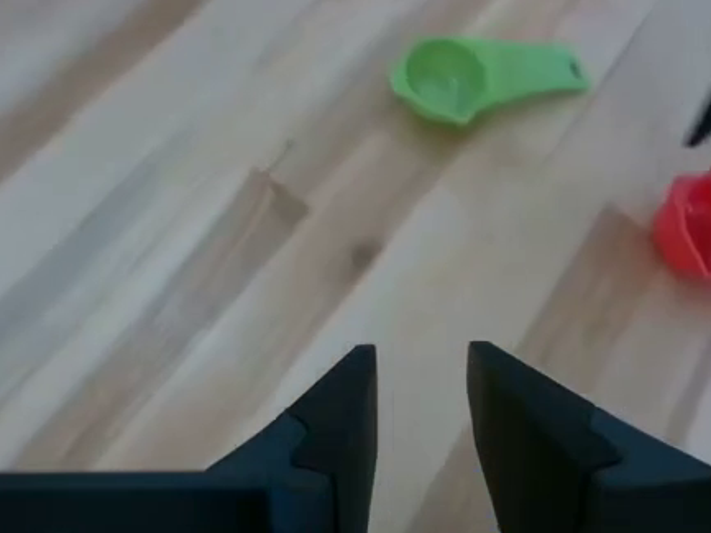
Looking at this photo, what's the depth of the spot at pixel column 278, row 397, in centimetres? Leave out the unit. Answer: 26.1
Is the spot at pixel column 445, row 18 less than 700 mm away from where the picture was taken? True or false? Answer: true
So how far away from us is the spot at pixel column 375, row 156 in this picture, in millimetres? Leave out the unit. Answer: 310
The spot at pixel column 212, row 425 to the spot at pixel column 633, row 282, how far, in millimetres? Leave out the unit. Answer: 251
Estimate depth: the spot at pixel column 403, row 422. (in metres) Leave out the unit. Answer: 0.267
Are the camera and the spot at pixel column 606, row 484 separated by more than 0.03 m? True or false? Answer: true
